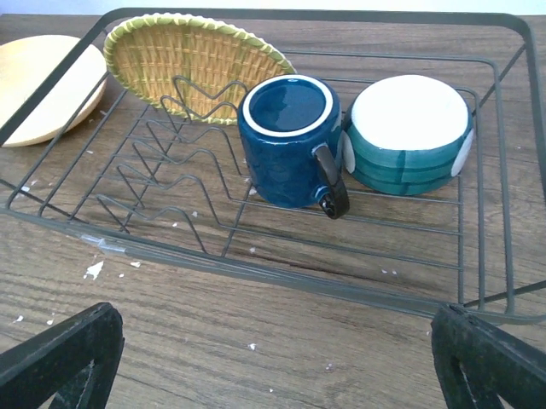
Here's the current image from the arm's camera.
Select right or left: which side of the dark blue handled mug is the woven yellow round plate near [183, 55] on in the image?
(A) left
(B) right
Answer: A
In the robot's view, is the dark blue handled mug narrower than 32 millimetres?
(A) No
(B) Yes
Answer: A
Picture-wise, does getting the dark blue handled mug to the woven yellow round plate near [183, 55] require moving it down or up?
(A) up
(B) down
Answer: A
